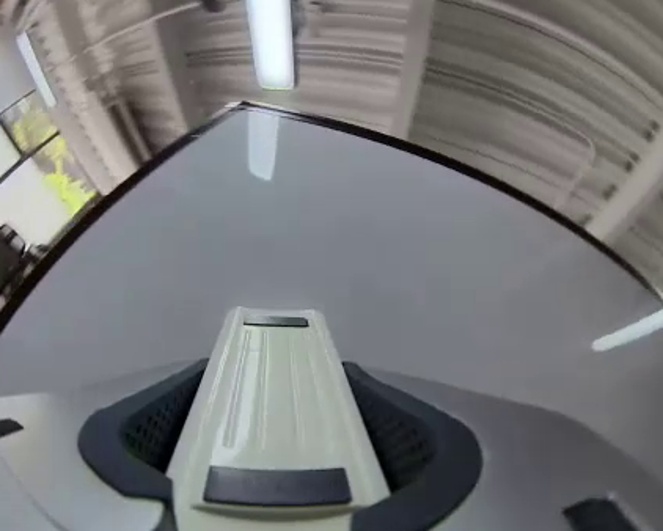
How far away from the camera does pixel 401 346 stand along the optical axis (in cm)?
13.7

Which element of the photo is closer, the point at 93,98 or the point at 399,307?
the point at 399,307

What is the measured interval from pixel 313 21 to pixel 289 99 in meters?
0.519

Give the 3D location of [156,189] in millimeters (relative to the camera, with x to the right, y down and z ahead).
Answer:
(-137, -59, 147)

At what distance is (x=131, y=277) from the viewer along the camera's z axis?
0.111m

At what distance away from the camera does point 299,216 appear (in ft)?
0.499

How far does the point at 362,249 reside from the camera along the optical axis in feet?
0.499

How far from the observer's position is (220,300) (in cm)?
12.1

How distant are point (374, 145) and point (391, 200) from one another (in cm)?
9.9

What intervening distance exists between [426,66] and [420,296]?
136.2 centimetres

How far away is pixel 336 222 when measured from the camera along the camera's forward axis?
15.6cm

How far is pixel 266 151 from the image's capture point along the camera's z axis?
0.594 ft

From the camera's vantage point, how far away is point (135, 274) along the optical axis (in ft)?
0.370

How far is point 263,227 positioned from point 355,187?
76 millimetres

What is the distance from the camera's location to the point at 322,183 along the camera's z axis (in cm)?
17.0

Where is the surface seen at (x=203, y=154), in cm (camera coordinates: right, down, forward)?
(-11.2, -9.9, 17.6)

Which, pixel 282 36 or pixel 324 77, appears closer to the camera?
pixel 282 36

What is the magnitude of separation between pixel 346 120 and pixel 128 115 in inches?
88.56

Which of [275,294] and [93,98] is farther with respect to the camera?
[93,98]

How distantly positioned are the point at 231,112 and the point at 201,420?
0.330m

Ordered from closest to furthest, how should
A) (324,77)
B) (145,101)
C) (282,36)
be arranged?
(282,36)
(324,77)
(145,101)

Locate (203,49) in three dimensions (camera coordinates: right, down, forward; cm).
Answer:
(-82.3, -151.7, 109.2)

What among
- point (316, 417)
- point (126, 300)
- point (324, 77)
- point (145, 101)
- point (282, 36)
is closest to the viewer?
point (316, 417)
